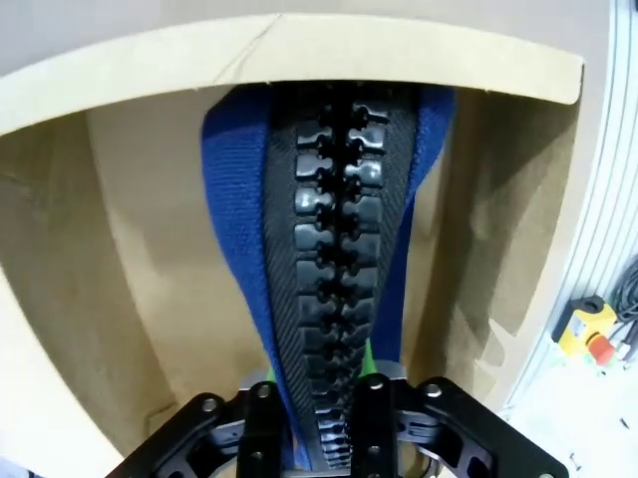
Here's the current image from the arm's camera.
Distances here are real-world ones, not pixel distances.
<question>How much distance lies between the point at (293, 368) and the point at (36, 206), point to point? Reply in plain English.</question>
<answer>Taking depth into account, the point at (293, 368) and the point at (36, 206) are 108 mm apart.</answer>
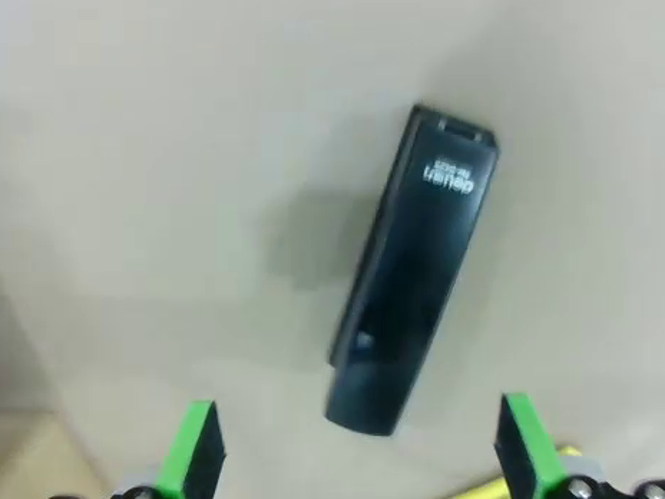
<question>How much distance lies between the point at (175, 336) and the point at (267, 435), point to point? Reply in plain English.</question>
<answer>Taking depth into account, the point at (175, 336) and the point at (267, 435) are 71 mm apart.</answer>
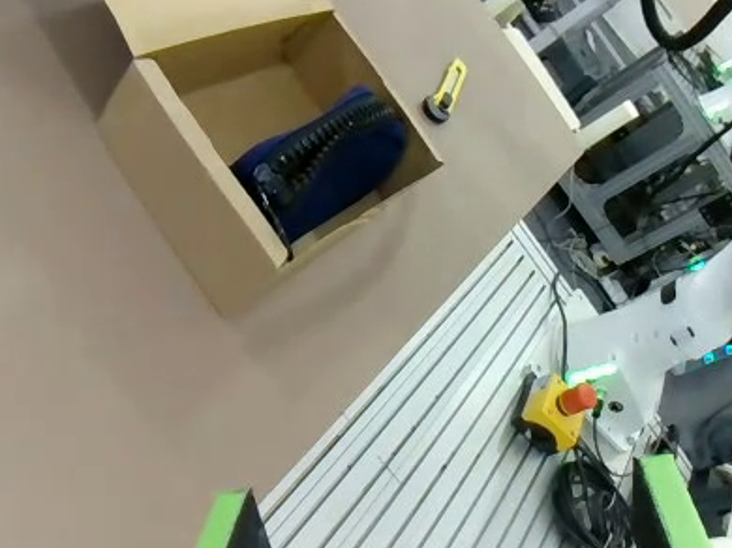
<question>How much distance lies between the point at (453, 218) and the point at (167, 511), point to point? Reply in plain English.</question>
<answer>Taking depth into account, the point at (453, 218) and the point at (167, 511) are 452 mm apart.</answer>
